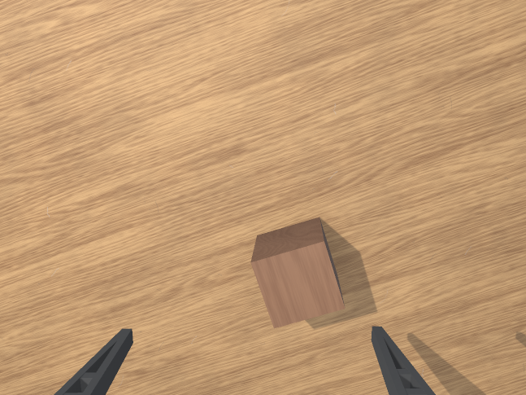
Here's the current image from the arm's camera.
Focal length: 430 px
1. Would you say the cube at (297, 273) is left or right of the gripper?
right
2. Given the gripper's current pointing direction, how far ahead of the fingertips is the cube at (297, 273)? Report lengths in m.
0.197
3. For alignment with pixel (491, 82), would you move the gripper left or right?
right
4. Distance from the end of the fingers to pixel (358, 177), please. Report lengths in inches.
10.7
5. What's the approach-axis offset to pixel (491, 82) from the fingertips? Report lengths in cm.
25.6
